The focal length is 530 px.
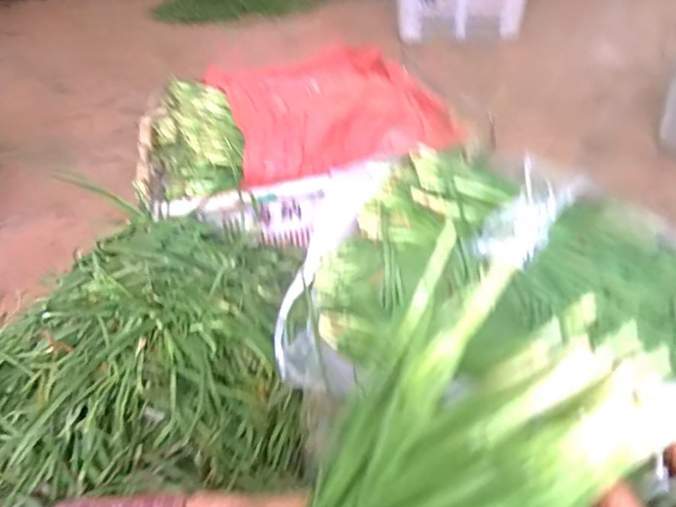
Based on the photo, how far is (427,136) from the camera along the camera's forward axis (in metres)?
1.112

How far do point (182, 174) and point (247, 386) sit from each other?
1.273 feet

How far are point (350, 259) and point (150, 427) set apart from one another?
0.421 metres

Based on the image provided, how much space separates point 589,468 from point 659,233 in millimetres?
509

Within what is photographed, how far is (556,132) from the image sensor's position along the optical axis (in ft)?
5.979

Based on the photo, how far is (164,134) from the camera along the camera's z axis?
1.164 metres

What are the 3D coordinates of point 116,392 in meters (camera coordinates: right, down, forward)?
(-0.323, 0.203, 0.770)

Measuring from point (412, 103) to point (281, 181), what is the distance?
1.325 ft

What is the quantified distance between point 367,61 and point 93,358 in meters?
0.909

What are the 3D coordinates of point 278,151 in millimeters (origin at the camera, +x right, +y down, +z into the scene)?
(-105, -181, 939)

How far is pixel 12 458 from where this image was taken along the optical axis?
71.6cm

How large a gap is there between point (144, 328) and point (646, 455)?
2.357 ft

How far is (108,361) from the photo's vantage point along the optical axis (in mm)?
784

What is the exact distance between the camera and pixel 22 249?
151.6 centimetres

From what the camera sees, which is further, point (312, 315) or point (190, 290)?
point (190, 290)

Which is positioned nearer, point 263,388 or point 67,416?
point 67,416

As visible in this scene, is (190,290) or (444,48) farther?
(444,48)

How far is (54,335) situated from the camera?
0.788m

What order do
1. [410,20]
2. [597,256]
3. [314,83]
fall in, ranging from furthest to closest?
[410,20] → [314,83] → [597,256]

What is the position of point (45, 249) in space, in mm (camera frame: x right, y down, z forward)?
(-851, -12, 1539)

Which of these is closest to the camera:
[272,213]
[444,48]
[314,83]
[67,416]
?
[67,416]

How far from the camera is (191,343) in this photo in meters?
0.855

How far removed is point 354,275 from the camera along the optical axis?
65.4 cm
